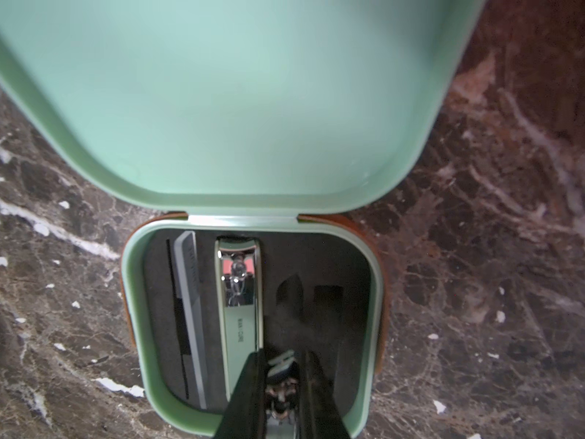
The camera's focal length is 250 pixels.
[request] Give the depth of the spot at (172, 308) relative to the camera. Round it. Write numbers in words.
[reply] Eleven centimetres
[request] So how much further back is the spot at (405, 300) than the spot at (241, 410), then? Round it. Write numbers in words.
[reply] Six centimetres
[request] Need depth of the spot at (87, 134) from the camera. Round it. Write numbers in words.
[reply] Seven centimetres
